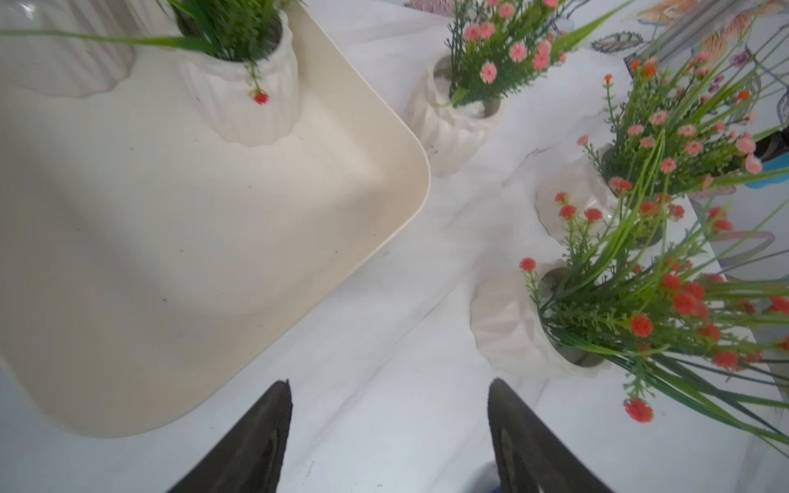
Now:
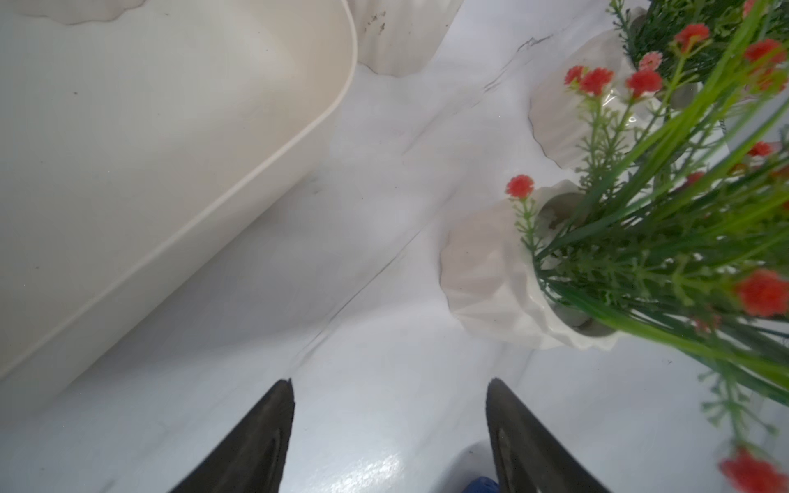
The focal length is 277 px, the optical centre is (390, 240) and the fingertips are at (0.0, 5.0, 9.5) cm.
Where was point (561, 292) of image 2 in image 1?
[559, 335]
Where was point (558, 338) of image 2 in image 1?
[558, 366]
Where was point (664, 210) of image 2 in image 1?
[624, 281]
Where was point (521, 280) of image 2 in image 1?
[530, 323]
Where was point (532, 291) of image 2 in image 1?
[538, 331]
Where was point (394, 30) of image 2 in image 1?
[444, 153]
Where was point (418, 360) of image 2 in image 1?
[453, 385]
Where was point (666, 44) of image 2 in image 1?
[626, 171]
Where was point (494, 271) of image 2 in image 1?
[511, 317]
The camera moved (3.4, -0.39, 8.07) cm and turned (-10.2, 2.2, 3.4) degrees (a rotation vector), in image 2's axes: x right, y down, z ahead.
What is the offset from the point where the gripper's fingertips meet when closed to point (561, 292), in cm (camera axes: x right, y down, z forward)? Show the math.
In image 1: (559, 335)
Lens distortion: small, but non-square pixels can throw off triangulation
Estimated depth ≈ 12.3 cm
Right of the camera = (x - centre x) * depth / focal length = (561 - 390) * 12.3 / 277 = 7.6 cm
Down from the camera = (y - centre y) * depth / focal length = (292 - 240) * 12.3 / 277 = 2.3 cm
From the fingertips = (right, down, depth) - fingertips = (7.6, 2.3, 12.3) - (0.0, 5.0, 9.5) = (7.6, -2.7, 2.8) cm
Between the fingers? no
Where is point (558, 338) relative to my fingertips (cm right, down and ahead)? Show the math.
In image 1: (558, 366)
Lens distortion: small, but non-square pixels can throw off triangulation
Estimated depth ≈ 13.8 cm
Right of the camera ≈ 8.4 cm
Down from the camera ≈ 4.6 cm
From the fingertips = (right, down, depth) - fingertips = (8.4, 4.6, 13.8) - (0.0, 5.0, 9.5) = (8.4, -0.4, 4.3) cm
Between the fingers? no
